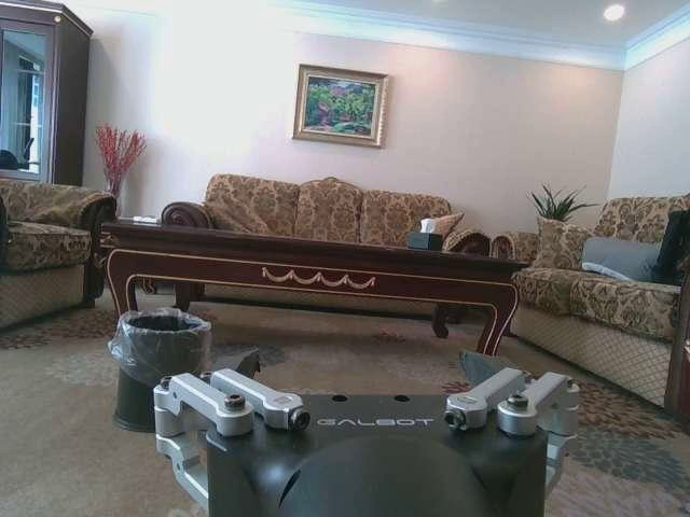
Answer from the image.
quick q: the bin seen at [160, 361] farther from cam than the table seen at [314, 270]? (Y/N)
N
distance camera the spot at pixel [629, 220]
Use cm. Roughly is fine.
Approximately 251 cm.
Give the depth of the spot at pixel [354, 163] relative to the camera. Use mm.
3786 mm from the camera.
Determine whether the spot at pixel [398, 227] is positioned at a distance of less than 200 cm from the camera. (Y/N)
N
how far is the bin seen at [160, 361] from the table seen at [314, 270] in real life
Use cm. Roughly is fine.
~75 cm
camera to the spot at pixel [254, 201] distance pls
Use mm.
3431 mm or so.
